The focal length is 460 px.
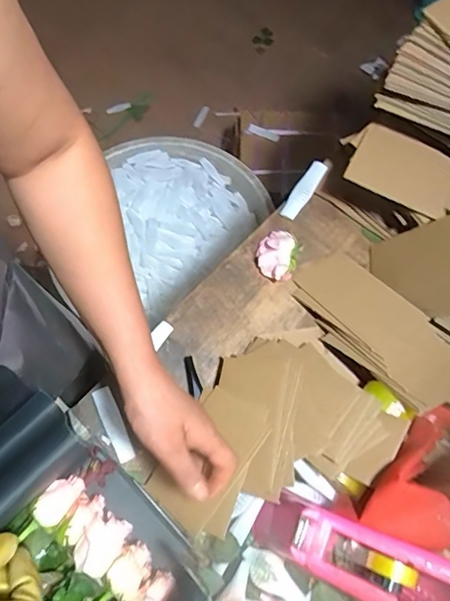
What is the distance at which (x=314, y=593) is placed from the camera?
0.499m

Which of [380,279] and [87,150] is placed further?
[380,279]

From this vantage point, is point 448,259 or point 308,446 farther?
point 448,259

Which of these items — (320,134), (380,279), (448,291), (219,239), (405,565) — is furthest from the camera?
(320,134)

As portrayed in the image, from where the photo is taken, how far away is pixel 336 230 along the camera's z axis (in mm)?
651

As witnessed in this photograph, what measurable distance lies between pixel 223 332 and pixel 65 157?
1.004 feet

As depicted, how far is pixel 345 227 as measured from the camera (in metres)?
0.658

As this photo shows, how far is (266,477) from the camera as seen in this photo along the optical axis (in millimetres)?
477

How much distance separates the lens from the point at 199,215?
1164mm

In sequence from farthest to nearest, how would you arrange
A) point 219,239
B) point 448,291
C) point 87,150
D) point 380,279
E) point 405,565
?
point 219,239, point 380,279, point 448,291, point 405,565, point 87,150

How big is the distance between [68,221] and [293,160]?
1.025 m

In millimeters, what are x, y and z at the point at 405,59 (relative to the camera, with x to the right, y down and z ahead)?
(198, -269, 544)

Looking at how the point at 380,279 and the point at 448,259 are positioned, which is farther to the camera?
the point at 380,279

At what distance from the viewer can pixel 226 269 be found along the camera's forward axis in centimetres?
62.3

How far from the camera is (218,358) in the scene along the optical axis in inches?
22.68

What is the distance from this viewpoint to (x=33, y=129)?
31.3cm

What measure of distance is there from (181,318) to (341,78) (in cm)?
160.4

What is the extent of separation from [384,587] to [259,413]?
19.1 cm

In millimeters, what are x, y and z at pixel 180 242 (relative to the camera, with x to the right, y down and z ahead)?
(-115, -145, 1149)

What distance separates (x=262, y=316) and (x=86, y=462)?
0.282 meters

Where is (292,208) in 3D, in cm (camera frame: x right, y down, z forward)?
(9.2, -13.0, 66.7)

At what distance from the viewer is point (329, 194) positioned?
0.672 metres

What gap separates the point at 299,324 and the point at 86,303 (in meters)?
0.311
